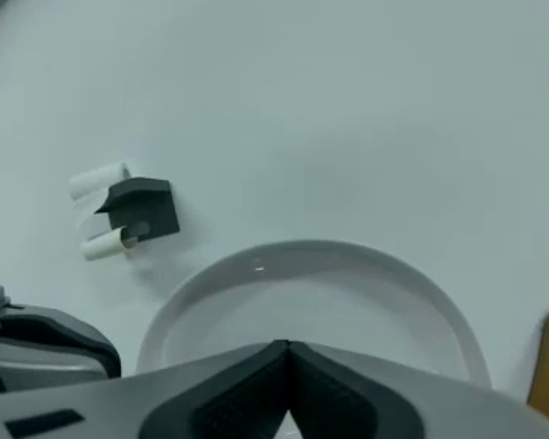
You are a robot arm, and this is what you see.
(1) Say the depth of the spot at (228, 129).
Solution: Around 39.3 cm.
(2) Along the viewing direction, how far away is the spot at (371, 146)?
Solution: Around 35.7 cm.
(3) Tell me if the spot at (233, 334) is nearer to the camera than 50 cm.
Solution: Yes.
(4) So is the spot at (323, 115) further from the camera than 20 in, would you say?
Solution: No.
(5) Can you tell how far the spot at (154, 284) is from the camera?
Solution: Around 44.3 cm.
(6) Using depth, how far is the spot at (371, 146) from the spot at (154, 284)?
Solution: Around 48.5 cm.
